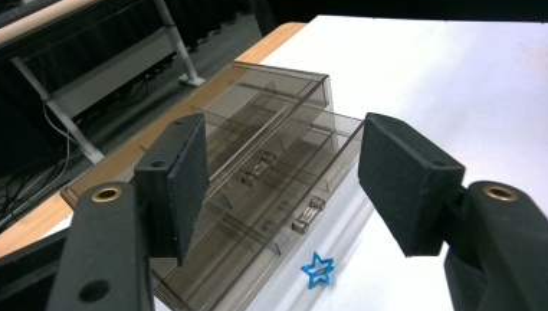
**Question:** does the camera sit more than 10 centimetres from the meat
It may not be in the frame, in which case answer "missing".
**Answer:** missing

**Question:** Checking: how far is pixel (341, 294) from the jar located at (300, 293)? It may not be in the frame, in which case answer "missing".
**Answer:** missing

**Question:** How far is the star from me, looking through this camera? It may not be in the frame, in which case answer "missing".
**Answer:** 27.0 centimetres

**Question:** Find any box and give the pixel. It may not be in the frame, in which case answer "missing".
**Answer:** (261, 144)

